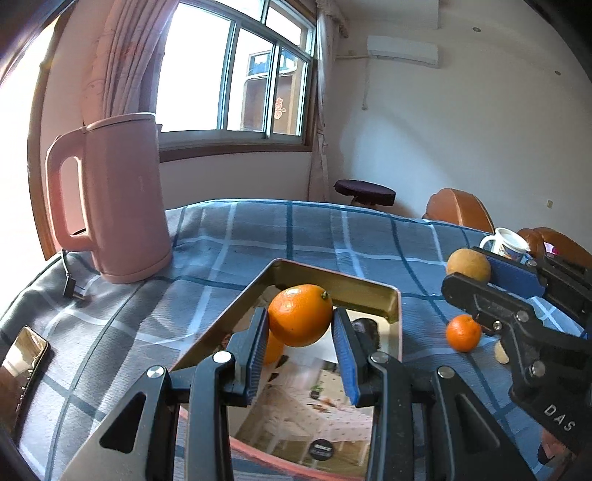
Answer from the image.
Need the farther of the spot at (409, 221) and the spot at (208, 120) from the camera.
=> spot at (208, 120)
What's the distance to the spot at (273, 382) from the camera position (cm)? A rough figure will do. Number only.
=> 17
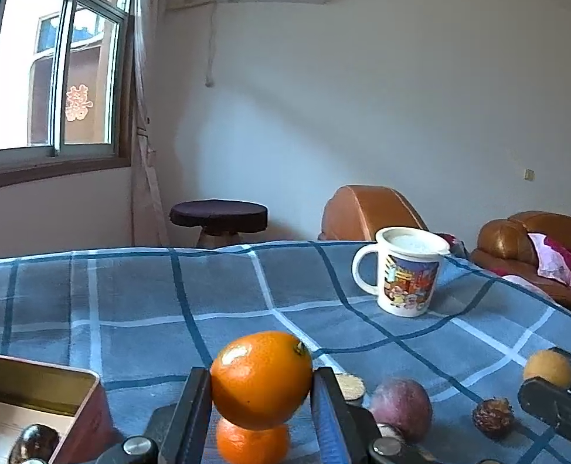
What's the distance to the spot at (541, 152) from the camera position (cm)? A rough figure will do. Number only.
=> 237
